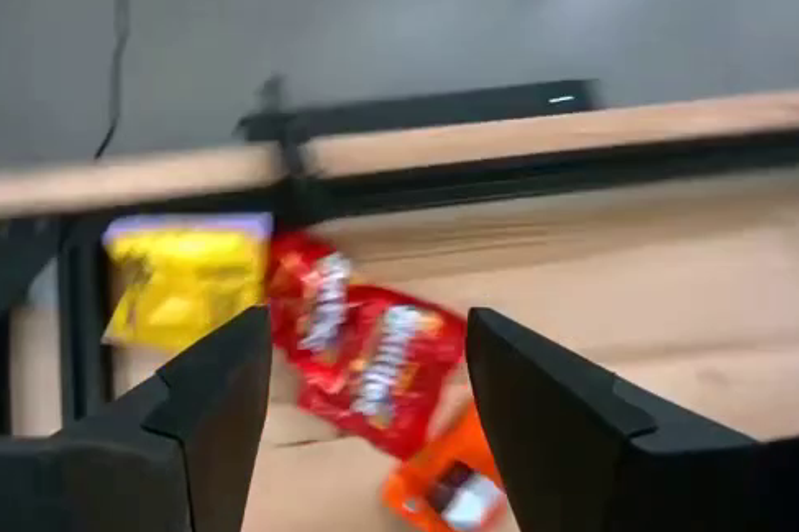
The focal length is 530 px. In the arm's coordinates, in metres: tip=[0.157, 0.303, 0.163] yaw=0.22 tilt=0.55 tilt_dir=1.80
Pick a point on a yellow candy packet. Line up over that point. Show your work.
Yellow candy packet: pixel (189, 260)
Spot straight below the gripper: (351, 346)
Offset right in the picture ~ -0.080 m
Offset up in the picture ~ 0.041 m
Picture right, in the arm's axes = (cos(yaw), sin(yaw)) = (cos(0.22), sin(0.22)) = (0.976, 0.218)
Picture up, in the arm's axes = (-sin(yaw), cos(yaw)) = (-0.218, 0.976)
Move = offset right * picture right + offset up * picture up = -0.080 * (0.976, 0.218) + 0.041 * (-0.218, 0.976) = (-0.087, 0.023) m
New position = tip + move = (0.157, 0.303) + (-0.087, 0.023) = (0.070, 0.326) m
Distance to move = sqrt((-0.087)**2 + 0.023**2) = 0.090 m
Lined up before the move (within 0.02 m)? 0.090 >= 0.02, so no
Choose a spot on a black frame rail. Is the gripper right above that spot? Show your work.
Black frame rail: pixel (0, 248)
Spot straight below the gripper: (351, 346)
Offset right in the picture ~ -0.176 m
Offset up in the picture ~ 0.048 m
Picture right, in the arm's axes = (cos(yaw), sin(yaw)) = (cos(0.22), sin(0.22)) = (0.976, 0.218)
Picture up, in the arm's axes = (-sin(yaw), cos(yaw)) = (-0.218, 0.976)
Move = offset right * picture right + offset up * picture up = -0.176 * (0.976, 0.218) + 0.048 * (-0.218, 0.976) = (-0.182, 0.008) m
New position = tip + move = (0.157, 0.303) + (-0.182, 0.008) = (-0.025, 0.311) m
Distance to move = sqrt((-0.182)**2 + 0.008**2) = 0.182 m
Lined up (within 0.02 m)? 0.182 >= 0.02, so no
